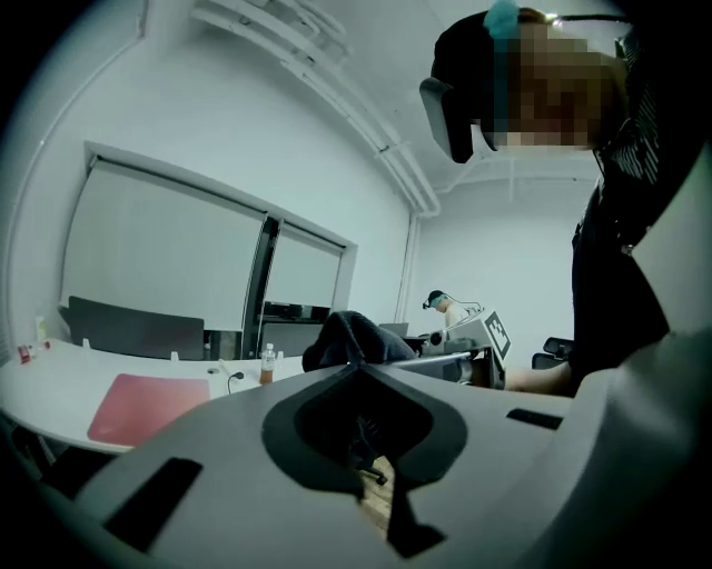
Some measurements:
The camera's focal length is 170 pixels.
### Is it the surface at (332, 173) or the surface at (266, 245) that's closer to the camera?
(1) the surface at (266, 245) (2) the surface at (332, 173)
(1) the surface at (266, 245)

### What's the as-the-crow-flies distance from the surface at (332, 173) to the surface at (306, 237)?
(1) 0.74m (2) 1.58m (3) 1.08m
(1) 0.74m

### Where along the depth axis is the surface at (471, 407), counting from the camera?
0.05m

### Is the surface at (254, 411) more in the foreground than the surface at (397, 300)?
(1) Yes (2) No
(1) Yes

